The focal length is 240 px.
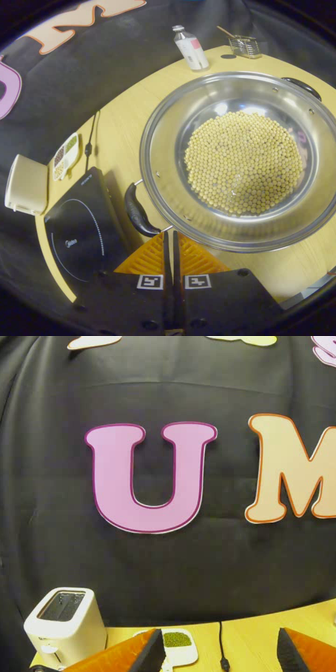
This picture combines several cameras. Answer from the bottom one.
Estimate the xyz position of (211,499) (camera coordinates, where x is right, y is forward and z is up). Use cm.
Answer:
(9.7, 52.9, 1.3)

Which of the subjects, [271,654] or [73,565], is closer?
[271,654]

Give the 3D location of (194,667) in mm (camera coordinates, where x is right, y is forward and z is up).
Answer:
(32, 383, -386)

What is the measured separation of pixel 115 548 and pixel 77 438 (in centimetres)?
31.5

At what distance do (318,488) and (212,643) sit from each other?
0.52 m

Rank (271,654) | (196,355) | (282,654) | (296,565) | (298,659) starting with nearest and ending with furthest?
1. (298,659)
2. (282,654)
3. (271,654)
4. (196,355)
5. (296,565)

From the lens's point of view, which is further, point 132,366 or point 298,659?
point 132,366

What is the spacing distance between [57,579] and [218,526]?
46.1cm

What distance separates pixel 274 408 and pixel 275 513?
0.979ft

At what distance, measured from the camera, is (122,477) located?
21.01 inches

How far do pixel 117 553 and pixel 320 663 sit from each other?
529mm

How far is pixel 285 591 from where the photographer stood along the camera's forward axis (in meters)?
0.58

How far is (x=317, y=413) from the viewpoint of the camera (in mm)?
494

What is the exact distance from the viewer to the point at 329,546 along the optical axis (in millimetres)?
557

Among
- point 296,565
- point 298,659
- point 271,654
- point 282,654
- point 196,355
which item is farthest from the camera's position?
point 296,565

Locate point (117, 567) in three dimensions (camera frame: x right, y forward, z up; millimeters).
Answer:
(-130, 564, -174)

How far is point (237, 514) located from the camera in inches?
21.01

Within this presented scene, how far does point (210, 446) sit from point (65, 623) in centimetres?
50.5

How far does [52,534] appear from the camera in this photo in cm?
55.6

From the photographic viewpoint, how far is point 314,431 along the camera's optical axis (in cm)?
49.9

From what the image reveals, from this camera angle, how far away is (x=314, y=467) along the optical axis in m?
0.50

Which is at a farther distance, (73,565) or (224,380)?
(73,565)

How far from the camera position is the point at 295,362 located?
482 millimetres
